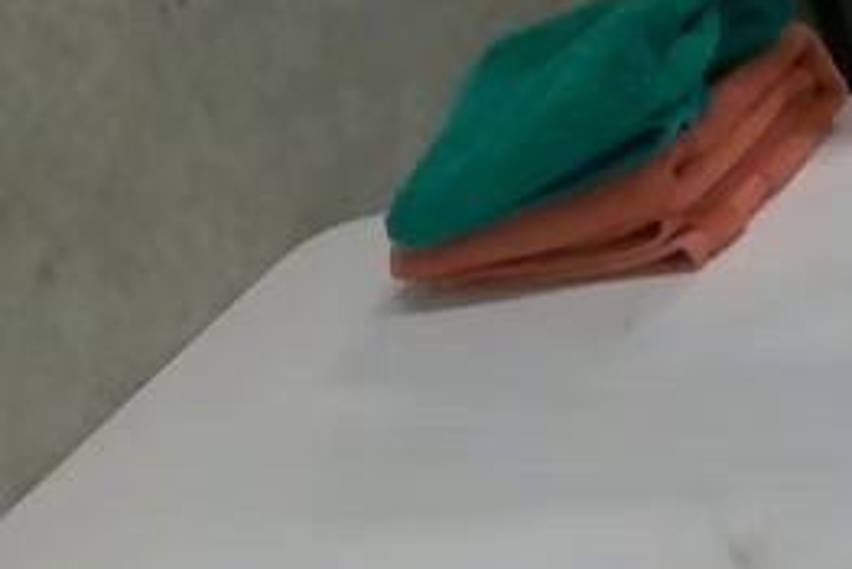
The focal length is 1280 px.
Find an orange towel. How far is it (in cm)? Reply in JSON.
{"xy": [691, 199], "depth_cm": 61.7}
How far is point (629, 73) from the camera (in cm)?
63.2
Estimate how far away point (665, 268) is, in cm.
64.7
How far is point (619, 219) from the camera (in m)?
0.635
